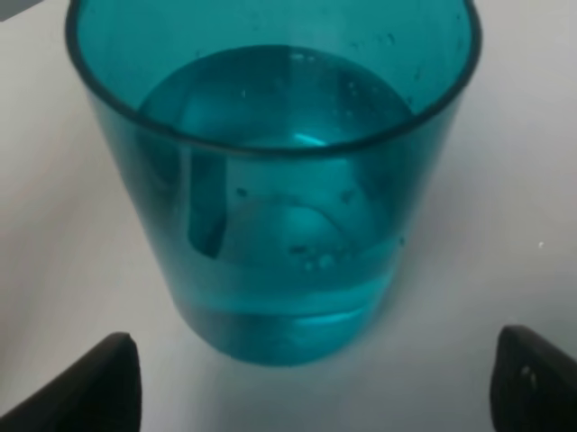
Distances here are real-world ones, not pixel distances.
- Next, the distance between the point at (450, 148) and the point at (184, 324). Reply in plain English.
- About 11.8 cm apart.
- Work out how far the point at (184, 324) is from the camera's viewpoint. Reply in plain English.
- Looks like 16.2 cm.
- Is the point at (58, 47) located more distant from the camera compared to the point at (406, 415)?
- yep
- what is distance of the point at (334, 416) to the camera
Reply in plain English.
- 14.8 cm or so.
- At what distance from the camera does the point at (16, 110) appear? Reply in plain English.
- 21.3 cm from the camera.
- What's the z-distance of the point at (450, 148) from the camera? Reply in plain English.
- Roughly 20.9 cm.
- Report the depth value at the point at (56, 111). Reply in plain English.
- Its depth is about 21.4 cm.
